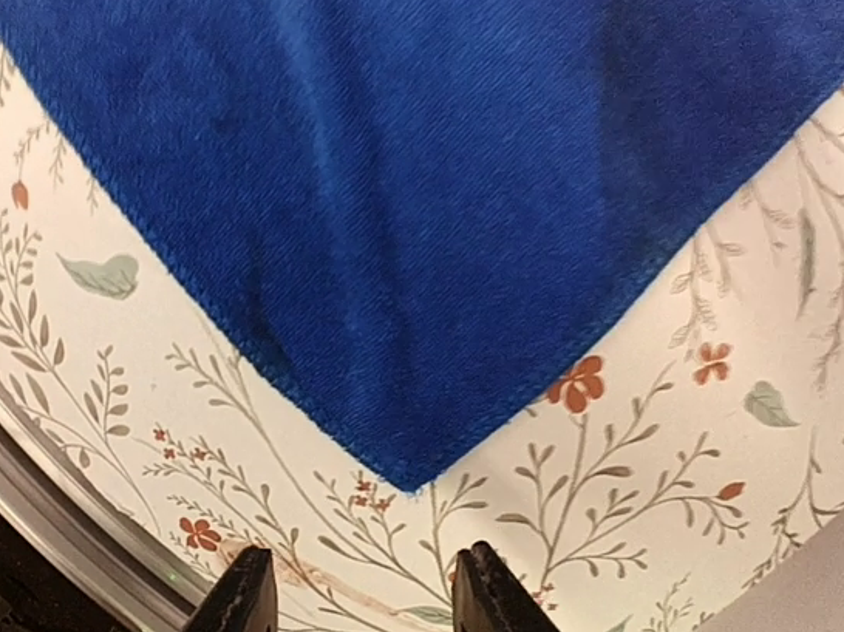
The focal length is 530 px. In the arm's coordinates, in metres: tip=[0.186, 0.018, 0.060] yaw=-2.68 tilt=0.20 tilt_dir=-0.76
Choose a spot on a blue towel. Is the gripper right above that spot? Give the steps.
Blue towel: pixel (415, 155)
Spot straight below the gripper: (376, 441)
Offset right in the image ≈ 0.011 m
Offset up in the image ≈ 0.076 m
Image right, in the arm's axes = (cos(yaw), sin(yaw)) = (cos(-2.68), sin(-2.68)) = (-0.895, -0.445)
Image up, in the arm's axes = (-sin(yaw), cos(yaw)) = (0.445, -0.895)
Move = offset right * image right + offset up * image up = 0.011 * (-0.895, -0.445) + 0.076 * (0.445, -0.895) = (0.024, -0.073) m
Goal = tip + move = (0.186, 0.018) + (0.024, -0.073) = (0.210, -0.055) m
Length of the move = sqrt(0.024^2 + (-0.073)^2) = 0.077 m
Lined up (within 0.02 m)? 0.077 >= 0.02, so no
